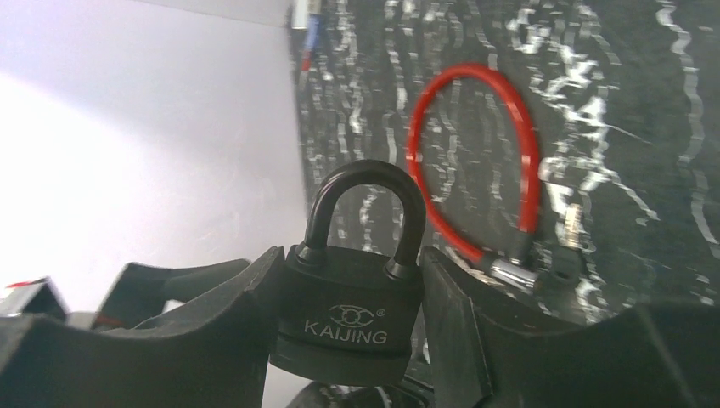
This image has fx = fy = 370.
Distance of pixel [64, 240] from the lens? Use centimetres. Use a full sentence.

From where the picture was taken, pixel [64, 240] is about 64.5 cm away.

Measure how far pixel [305, 195] and pixel [548, 218] are from each other. Use centimetres. Use a full sentence.

In the real scene, pixel [305, 195] and pixel [548, 218] are separated by 57.5 cm, point to point.

Which one is deeper in the image, pixel [290, 184] or pixel [548, 218]? Use a full sentence.

Between pixel [548, 218] and pixel [290, 184], the greater distance from the camera belongs to pixel [290, 184].

Is the distance from the camera to pixel [211, 311] smaller than the distance from the camera to pixel [292, 228]?

Yep

How long would a straight line from pixel [211, 311] to pixel [290, 184] be? Use centimetres. Use a full sentence.

Taking depth into account, pixel [211, 311] and pixel [290, 184] are 79.1 cm apart.

Give the depth of pixel [305, 195] relative to the camera. Use centimetres. Use a full sentence.

Measured from the camera, pixel [305, 195] is 81.1 cm away.

